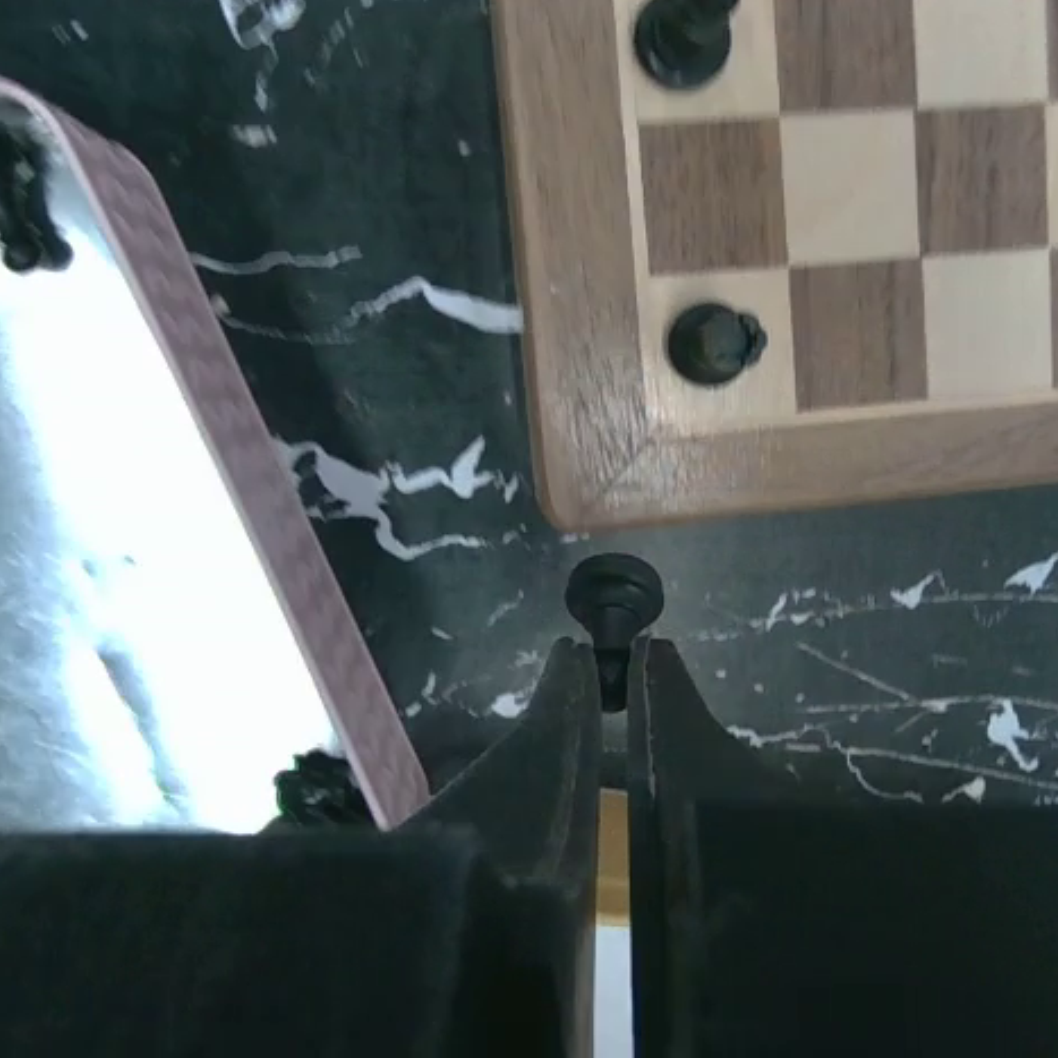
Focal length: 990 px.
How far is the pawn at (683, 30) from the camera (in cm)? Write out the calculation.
Real span: about 1.9 cm
Opposite edges: (635, 30), (730, 30)
Span in pixels = 730 - 635 = 95 px
Distance from the camera = focal length * real span / span in pixels = 990 * 1.9 / 95 = 19.8 cm
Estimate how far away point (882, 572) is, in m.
0.248
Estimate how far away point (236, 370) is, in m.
0.210
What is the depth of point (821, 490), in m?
0.215
